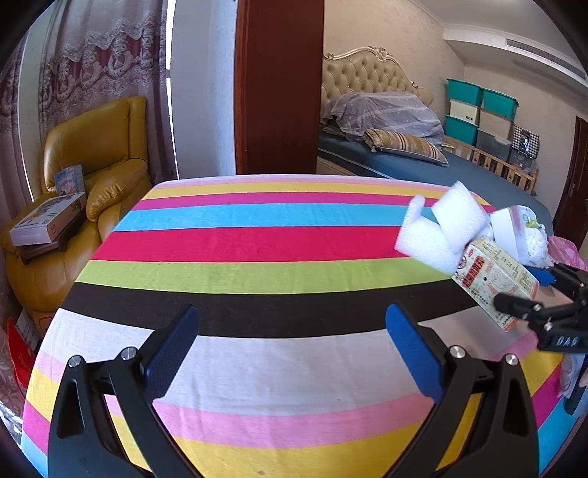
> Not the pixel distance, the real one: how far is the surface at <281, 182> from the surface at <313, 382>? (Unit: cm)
34.8 cm.
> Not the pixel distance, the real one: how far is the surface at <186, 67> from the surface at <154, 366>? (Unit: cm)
145.8 cm.
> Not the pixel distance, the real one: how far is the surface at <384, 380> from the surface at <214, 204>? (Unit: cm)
32.1 cm.
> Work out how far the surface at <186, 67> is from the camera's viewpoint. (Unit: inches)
35.6 in.
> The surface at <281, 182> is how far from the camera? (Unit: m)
0.413 m.
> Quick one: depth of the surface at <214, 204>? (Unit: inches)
13.3 in.
